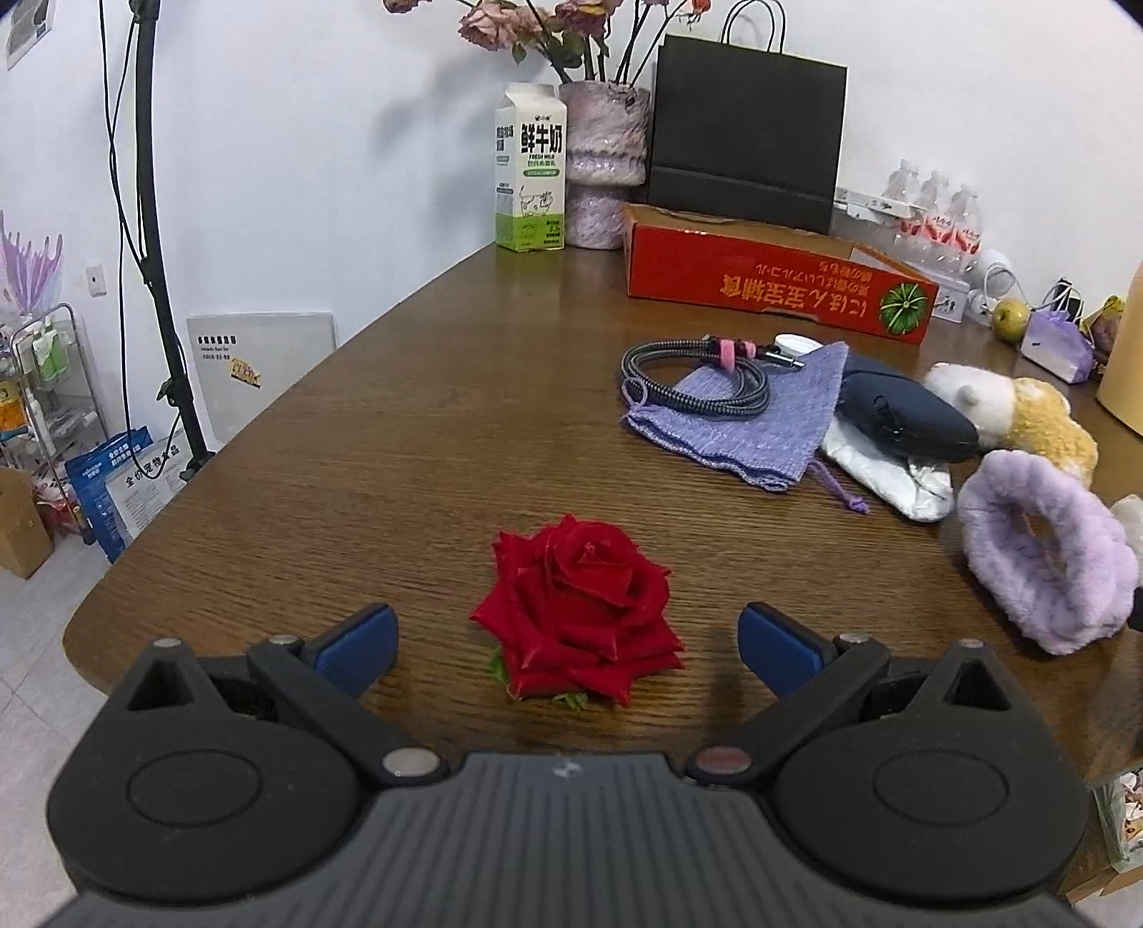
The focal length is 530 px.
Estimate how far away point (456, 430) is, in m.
0.26
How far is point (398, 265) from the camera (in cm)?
84.8
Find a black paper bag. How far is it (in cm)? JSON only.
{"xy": [748, 123], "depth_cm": 55.8}
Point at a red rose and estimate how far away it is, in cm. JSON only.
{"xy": [573, 610], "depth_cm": 13.4}
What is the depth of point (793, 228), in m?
0.62
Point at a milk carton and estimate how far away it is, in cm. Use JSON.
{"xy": [529, 117], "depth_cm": 55.1}
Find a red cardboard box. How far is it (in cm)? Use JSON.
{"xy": [680, 259], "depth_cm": 44.9}
